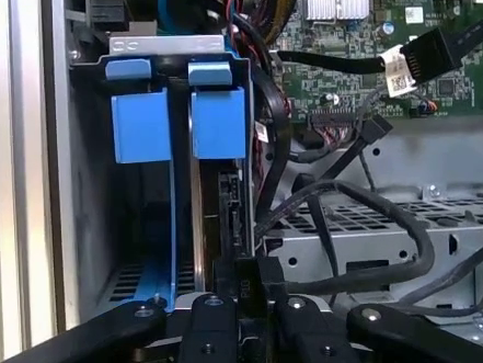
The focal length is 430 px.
distance camera the connector located at (430, 59)
Use cm.
About 13.3 cm
Could you tell me whether the connector located at (430, 59) would fit into a gap 3 cm wide? Answer yes or no.
Yes
